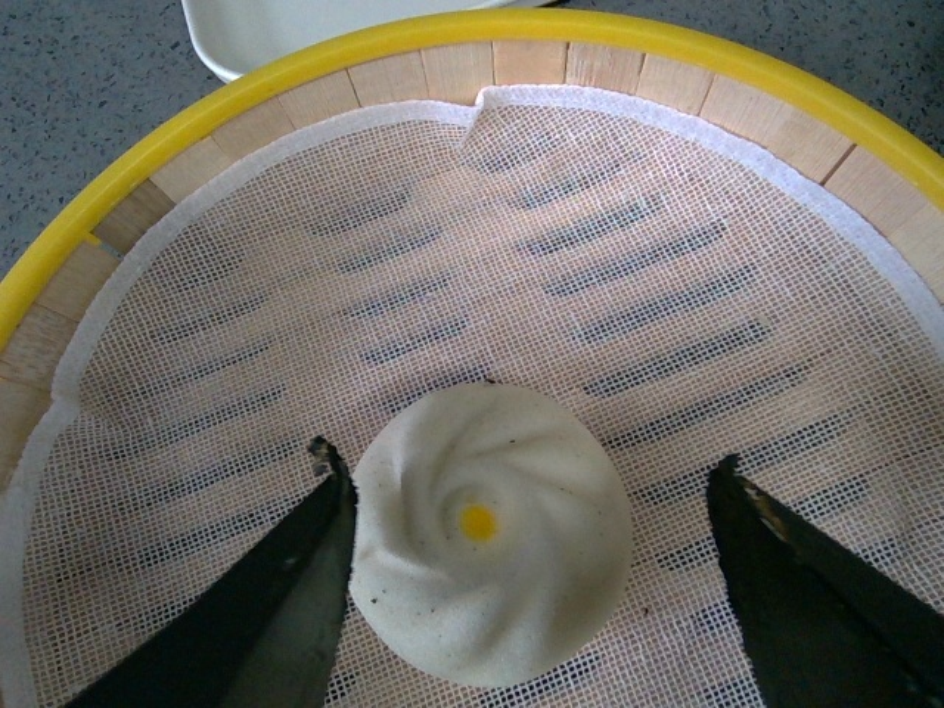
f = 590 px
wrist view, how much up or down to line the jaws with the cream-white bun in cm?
0.5 centimeters down

